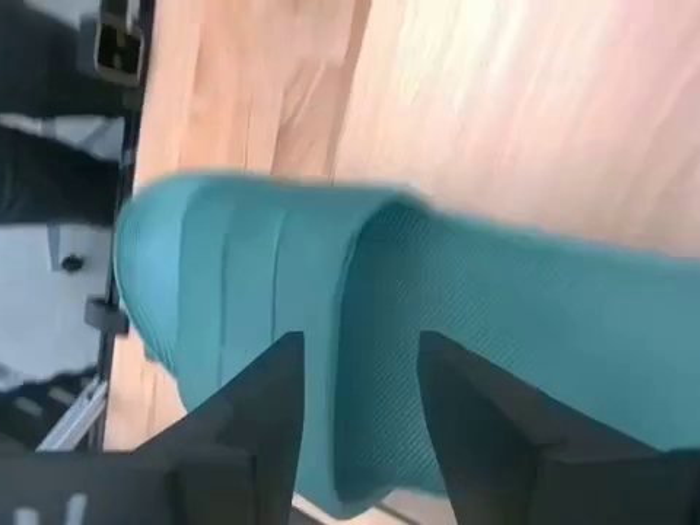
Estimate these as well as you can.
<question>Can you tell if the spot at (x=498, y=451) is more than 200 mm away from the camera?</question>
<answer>No</answer>
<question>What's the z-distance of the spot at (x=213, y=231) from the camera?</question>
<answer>About 15.5 cm</answer>
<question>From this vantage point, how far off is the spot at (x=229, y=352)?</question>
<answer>About 15.3 cm</answer>
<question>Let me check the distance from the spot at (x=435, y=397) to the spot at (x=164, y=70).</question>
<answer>About 41.7 cm</answer>
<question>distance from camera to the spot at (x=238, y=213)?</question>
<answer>About 15.0 cm</answer>
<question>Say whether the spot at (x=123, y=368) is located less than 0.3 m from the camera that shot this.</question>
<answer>No</answer>
